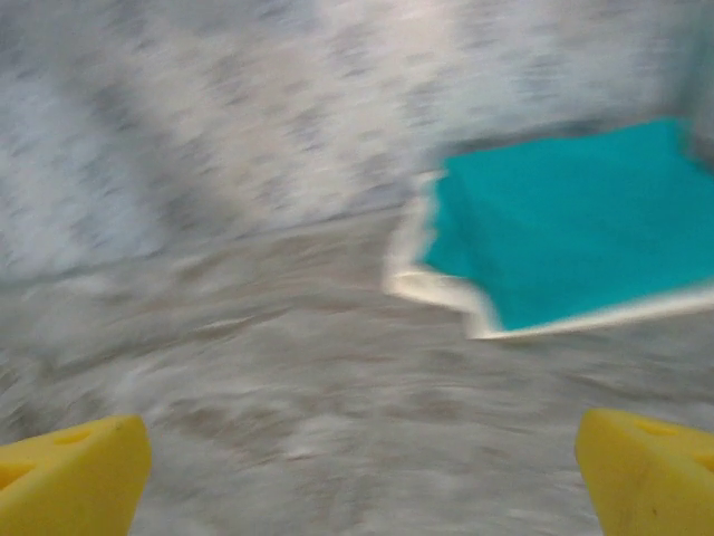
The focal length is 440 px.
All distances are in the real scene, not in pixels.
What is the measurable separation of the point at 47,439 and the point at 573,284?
336mm

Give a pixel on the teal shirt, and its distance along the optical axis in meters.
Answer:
(569, 223), 0.364 meters

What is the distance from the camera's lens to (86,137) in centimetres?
42.7

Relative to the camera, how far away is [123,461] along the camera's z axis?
3.37 inches

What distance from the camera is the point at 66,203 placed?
0.478 meters

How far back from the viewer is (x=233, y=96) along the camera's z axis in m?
0.410

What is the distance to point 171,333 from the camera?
41.9cm

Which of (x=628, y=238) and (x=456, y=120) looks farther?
(x=456, y=120)

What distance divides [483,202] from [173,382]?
31.6cm

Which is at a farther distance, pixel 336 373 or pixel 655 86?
pixel 655 86

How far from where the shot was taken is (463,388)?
0.322m

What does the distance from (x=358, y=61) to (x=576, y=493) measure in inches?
14.78

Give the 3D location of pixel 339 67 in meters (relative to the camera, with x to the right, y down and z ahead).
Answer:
(-0.017, -0.185, 0.398)

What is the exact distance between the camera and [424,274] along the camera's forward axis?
37.9 cm

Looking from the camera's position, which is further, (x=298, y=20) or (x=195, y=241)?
(x=195, y=241)

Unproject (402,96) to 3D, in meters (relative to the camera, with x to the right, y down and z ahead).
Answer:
(0.042, -0.167, 0.422)

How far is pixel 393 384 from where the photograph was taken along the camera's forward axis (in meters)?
0.335

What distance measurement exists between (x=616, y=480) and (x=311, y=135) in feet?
1.358
